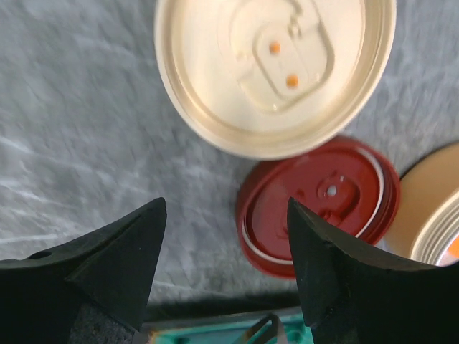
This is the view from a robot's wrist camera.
Along the gripper's pointing direction, would the round red lid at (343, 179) lie beyond a 64 millimeters advance?
[A] No [B] Yes
[A]
How far should you strafe to line up with the round red lid?
[A] 81 millimeters right [B] 81 millimeters left
[A]
